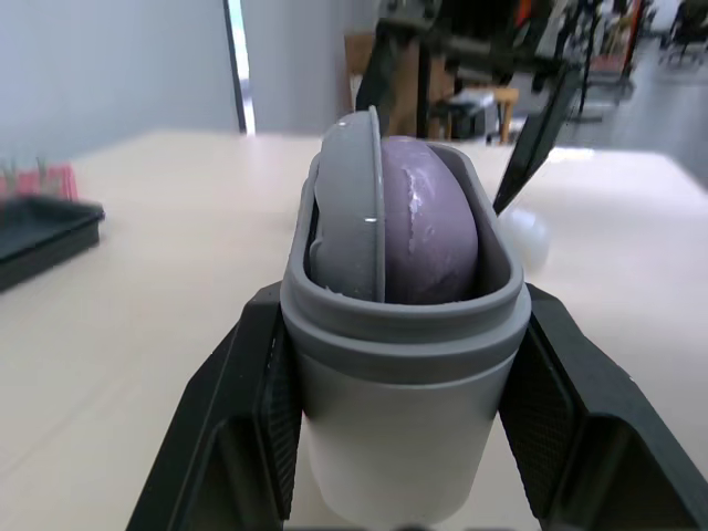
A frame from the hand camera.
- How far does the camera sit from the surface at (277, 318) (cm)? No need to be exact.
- Roughly 7 centimeters.
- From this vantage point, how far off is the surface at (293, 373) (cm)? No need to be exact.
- 8 centimeters from the camera.
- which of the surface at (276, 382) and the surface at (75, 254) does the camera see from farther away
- the surface at (75, 254)
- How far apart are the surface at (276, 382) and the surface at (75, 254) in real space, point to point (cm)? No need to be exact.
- They're about 36 centimeters apart.
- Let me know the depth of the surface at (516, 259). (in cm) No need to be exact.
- 7 centimeters from the camera.
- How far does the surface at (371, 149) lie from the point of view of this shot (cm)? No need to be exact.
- 7 centimeters.
